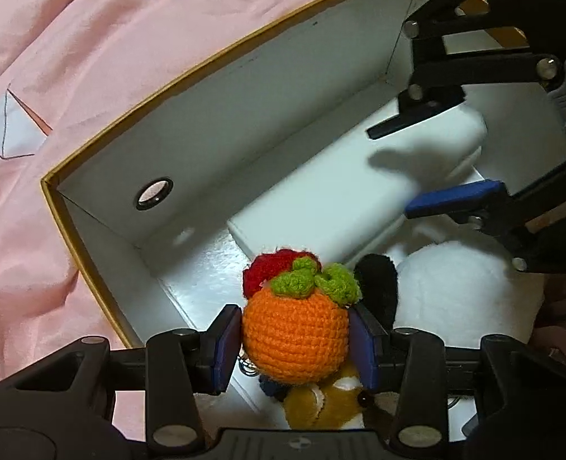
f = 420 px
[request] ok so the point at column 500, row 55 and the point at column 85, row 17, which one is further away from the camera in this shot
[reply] point at column 85, row 17
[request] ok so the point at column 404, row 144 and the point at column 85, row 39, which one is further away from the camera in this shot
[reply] point at column 85, row 39
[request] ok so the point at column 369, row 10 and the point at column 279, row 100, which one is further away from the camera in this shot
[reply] point at column 279, row 100
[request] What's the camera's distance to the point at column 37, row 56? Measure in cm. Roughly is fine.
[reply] 31
